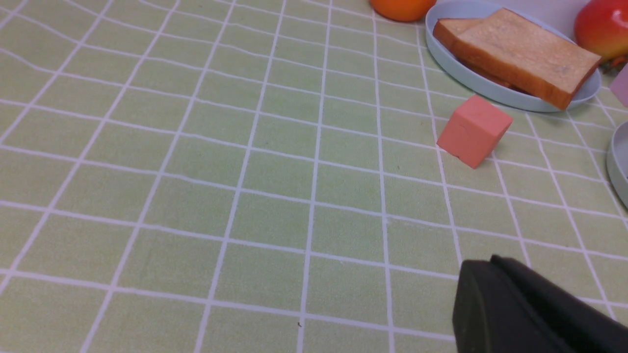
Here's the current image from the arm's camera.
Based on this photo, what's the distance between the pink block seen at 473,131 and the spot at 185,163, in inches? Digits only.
8.2
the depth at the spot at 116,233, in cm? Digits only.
24.1
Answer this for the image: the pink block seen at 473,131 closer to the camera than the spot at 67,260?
No
